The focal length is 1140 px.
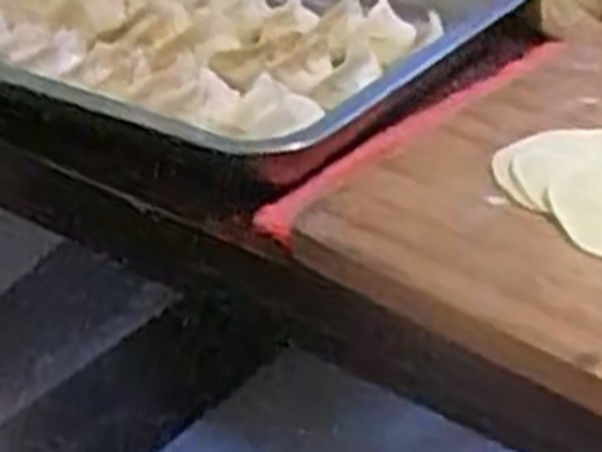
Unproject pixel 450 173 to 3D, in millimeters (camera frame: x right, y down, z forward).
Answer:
(66, -24, 508)

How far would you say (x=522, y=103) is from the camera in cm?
57.1

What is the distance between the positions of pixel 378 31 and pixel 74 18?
0.633 feet

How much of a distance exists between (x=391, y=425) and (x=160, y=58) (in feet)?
3.286

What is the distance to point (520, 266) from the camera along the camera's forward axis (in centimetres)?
44.7

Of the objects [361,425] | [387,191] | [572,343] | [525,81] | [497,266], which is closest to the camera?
[572,343]

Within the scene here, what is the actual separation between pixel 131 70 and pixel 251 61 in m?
0.067

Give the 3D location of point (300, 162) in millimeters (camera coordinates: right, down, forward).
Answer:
(0, -30, 543)

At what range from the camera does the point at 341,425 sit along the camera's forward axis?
61.79 inches

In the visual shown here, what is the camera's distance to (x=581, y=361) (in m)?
0.400

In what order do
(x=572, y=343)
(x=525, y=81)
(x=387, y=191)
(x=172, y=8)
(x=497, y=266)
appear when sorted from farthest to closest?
(x=172, y=8) → (x=525, y=81) → (x=387, y=191) → (x=497, y=266) → (x=572, y=343)

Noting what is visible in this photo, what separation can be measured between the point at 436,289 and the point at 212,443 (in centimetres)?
112.3

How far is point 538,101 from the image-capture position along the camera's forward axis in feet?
1.874

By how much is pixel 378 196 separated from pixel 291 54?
167 mm

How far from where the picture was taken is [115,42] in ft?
2.158

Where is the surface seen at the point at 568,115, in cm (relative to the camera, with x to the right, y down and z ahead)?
(13.1, -5.4, 55.9)

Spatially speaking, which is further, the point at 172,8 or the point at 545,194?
the point at 172,8

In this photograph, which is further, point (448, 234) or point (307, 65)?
point (307, 65)

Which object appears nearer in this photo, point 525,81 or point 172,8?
point 525,81

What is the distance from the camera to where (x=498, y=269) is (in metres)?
0.448

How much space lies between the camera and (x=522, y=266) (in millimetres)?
447

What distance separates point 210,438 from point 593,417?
1.158 meters

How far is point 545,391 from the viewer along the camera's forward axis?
41.4 cm
